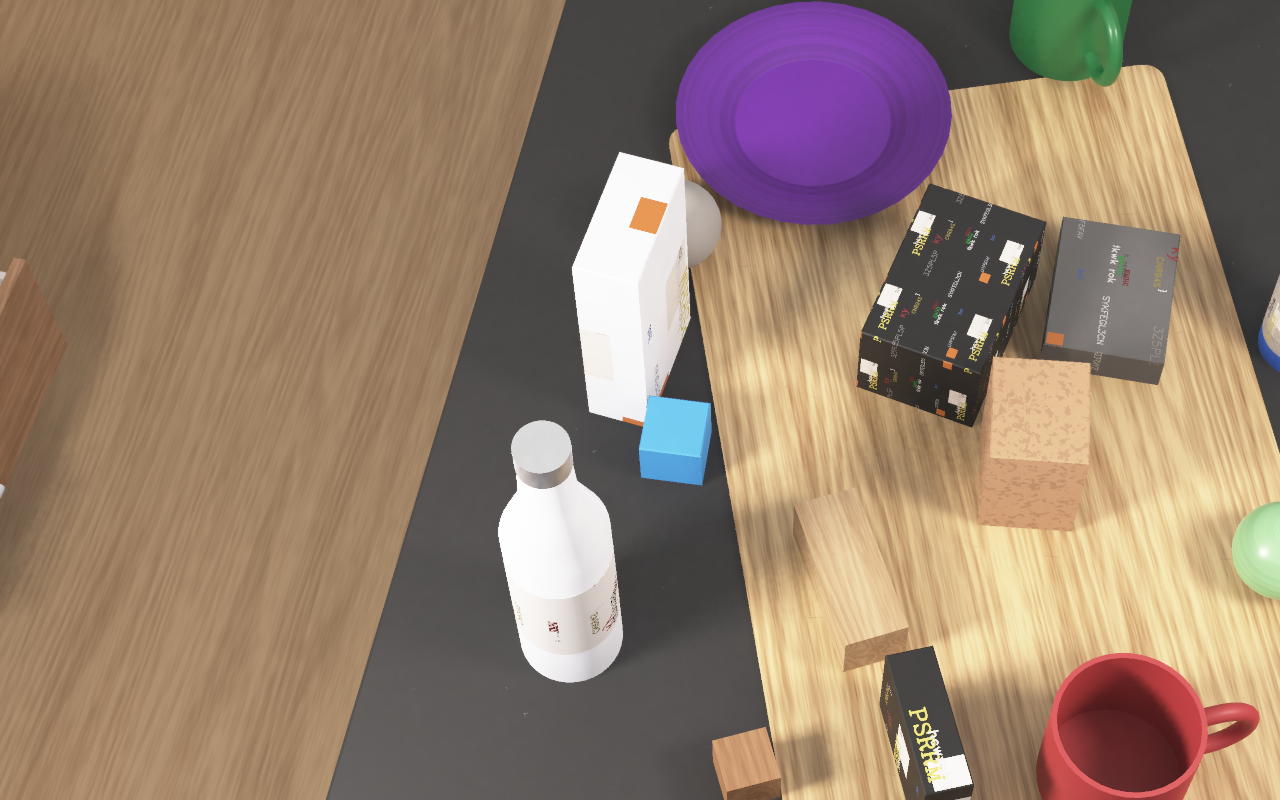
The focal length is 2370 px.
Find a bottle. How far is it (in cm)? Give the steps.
Position in the image: (559, 561)
Endpoints: (503, 558), (612, 544)
Apparent span = sqrt((612 - 503)**2 + (558 - 544)**2) = 110 px
Physical span ~ 5.8 cm
Depth = focal length * physical span / apparent span = 2370 * 5.8 / 110 = 125.0 cm
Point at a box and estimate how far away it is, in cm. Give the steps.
Position in the image: (949, 304)
Endpoints: (906, 403), (991, 204)
Apparent span = sqrt((991 - 906)**2 + (403 - 204)**2) = 216 px
Physical span ~ 13.1 cm
Depth = focal length * physical span / apparent span = 2370 * 13.1 / 216 = 143.7 cm
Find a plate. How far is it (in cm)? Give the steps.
Position in the image: (813, 113)
Endpoints: (676, 113), (951, 113)
Apparent span = 951 - 676 = 275 px
Physical span ~ 17.8 cm
Depth = focal length * physical span / apparent span = 2370 * 17.8 / 275 = 153.4 cm
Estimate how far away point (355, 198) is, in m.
2.597
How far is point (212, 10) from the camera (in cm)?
273.5
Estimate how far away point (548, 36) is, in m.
2.697
